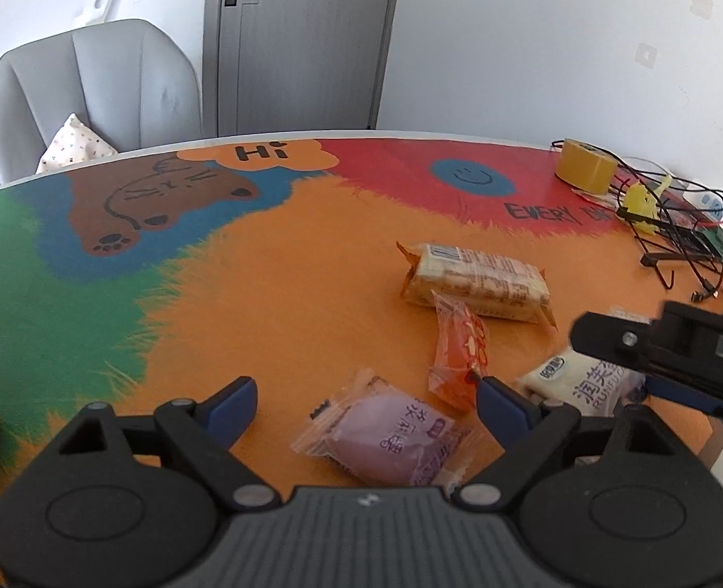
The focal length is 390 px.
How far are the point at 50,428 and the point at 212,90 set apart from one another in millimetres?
1758

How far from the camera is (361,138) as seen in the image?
429 mm

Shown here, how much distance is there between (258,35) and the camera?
1392 millimetres

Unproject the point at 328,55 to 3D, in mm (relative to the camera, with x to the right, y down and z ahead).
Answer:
(-161, -1119, 1575)

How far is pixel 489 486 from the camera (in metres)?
0.06

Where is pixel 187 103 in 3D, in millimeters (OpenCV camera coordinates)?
(-359, -391, 671)

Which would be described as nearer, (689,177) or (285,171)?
(285,171)

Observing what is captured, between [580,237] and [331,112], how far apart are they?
1.73m

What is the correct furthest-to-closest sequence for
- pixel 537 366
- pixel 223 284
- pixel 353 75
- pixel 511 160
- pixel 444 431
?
pixel 353 75, pixel 511 160, pixel 223 284, pixel 537 366, pixel 444 431

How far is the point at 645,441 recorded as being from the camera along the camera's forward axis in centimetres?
7.5

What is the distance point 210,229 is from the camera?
0.833 feet

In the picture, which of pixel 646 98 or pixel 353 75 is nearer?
pixel 646 98

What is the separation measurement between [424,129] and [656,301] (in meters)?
1.39

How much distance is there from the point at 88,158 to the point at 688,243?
97.2cm

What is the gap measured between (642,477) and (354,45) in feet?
6.42

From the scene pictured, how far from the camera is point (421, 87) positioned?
1.44 metres

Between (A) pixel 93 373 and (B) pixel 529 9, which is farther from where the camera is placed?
(B) pixel 529 9

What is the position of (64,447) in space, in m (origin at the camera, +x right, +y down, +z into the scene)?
(-0.070, 0.036, 0.066)

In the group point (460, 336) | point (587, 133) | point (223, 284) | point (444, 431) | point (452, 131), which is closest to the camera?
point (444, 431)

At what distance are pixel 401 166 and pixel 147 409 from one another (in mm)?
319

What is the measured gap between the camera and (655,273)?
299 mm

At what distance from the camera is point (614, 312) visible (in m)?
0.24

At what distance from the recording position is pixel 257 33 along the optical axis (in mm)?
1383
